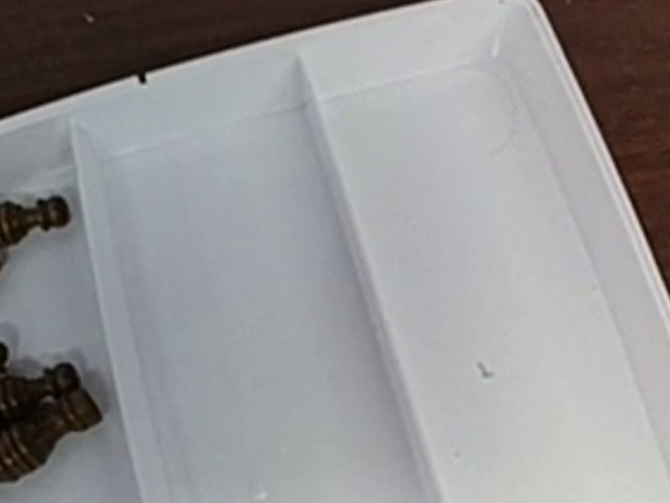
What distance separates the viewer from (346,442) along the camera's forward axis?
248mm

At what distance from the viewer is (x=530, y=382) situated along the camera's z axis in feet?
0.83

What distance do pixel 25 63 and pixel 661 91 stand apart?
257 mm

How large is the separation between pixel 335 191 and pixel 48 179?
105 mm

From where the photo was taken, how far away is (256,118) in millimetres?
289

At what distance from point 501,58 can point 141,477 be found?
0.640 feet

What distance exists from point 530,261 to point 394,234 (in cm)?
4.7

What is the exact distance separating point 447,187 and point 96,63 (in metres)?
0.15

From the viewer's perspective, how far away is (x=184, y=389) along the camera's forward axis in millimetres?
255

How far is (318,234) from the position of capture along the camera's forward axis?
27.4 centimetres

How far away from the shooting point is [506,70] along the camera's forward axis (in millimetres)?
292

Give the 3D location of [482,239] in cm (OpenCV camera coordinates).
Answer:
(5.0, -0.4, 27.1)

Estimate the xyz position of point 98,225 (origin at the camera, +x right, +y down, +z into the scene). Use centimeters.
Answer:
(-7.8, -0.9, 25.7)

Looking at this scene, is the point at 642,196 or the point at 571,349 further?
the point at 642,196

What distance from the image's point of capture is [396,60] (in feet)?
0.93

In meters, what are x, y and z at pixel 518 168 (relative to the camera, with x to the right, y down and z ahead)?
(0.065, -0.030, 0.280)

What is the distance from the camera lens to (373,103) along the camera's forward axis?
29.1 cm

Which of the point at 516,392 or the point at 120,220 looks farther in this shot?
the point at 120,220

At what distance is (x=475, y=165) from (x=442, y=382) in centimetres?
7.9

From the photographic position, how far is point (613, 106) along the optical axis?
0.961 feet

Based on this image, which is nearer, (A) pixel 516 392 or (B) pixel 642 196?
(A) pixel 516 392
